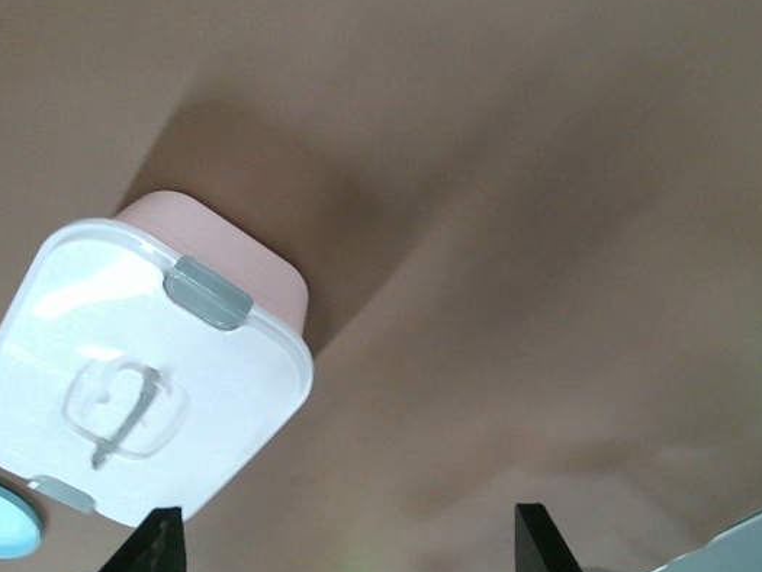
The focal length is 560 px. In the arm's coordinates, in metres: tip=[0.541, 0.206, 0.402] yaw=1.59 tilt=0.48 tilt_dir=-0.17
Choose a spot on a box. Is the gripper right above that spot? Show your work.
Box: pixel (137, 382)
Where the gripper would land: (410, 126)
Gap right in the image ≈ -0.228 m
Gap up in the image ≈ -0.178 m
Image right, in the arm's axes = (cos(yaw), sin(yaw)) = (cos(1.59), sin(1.59)) = (-0.019, 1.000)
Image up, in the arm's axes = (-sin(yaw), cos(yaw)) = (-1.000, -0.019)
Move = gap right * image right + gap up * image up = -0.228 * (-0.019, 1.000) + (-0.178) * (-1.000, -0.019) = (0.182, -0.225) m
Target = tip + move = (0.541, 0.206) + (0.182, -0.225) = (0.723, -0.019) m
Length of the move = sqrt(0.182^2 + (-0.225)^2) = 0.289 m
Lined up (within 0.02 m)? 0.289 >= 0.02, so no
